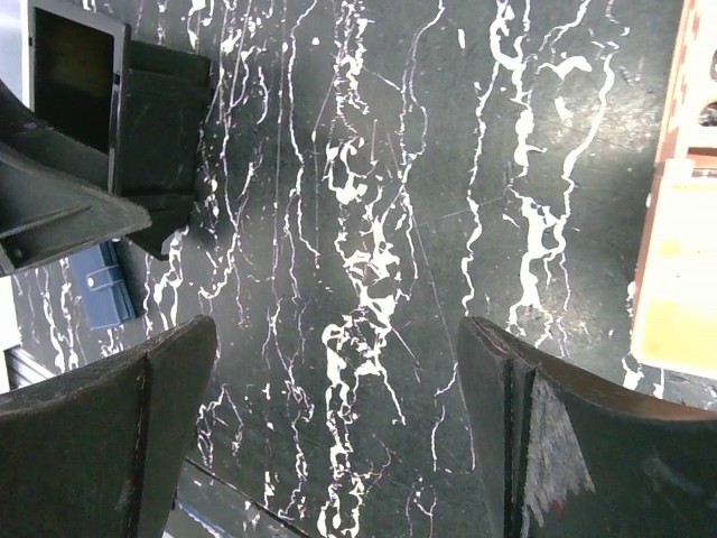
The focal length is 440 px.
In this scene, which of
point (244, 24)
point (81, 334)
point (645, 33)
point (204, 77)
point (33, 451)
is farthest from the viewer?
point (81, 334)

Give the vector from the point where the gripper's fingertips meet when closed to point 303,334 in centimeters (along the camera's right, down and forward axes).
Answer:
(-3.7, 3.3, 20.6)

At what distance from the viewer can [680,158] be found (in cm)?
13.9

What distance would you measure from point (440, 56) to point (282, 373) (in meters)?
0.269

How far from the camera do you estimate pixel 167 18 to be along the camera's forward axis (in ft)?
1.187

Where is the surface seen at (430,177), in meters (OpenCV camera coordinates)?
(0.044, -0.059, 0.272)

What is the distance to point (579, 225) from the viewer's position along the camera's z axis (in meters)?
0.234

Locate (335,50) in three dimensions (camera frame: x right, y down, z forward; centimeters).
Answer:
(-1.6, -14.6, 28.8)

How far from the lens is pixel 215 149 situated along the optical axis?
0.364 metres

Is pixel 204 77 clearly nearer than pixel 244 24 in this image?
No

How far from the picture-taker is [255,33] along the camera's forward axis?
31.8 centimetres

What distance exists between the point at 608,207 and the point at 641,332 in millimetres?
96

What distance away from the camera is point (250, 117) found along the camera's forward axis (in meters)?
0.337

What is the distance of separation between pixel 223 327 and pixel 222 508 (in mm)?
218

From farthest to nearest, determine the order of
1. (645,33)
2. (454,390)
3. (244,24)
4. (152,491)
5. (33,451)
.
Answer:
(244,24) > (454,390) > (645,33) > (152,491) > (33,451)

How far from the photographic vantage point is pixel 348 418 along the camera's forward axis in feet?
1.143

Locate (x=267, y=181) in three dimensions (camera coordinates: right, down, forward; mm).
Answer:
(-71, -71, 342)

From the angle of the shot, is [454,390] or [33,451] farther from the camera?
[454,390]

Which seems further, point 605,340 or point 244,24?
point 244,24

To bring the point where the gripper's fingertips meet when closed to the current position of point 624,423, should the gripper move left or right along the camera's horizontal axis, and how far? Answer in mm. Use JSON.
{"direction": "right", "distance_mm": 44}

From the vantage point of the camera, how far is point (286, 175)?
33.1 cm

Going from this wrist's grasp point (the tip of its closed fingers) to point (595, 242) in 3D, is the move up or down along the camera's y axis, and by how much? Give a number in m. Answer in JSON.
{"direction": "up", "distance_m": 0.033}

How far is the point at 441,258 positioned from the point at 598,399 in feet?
0.682

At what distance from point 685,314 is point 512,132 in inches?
4.98

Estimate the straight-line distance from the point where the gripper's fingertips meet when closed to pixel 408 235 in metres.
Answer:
0.150

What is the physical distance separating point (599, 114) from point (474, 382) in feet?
0.550

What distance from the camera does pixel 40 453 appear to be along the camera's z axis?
0.064 meters
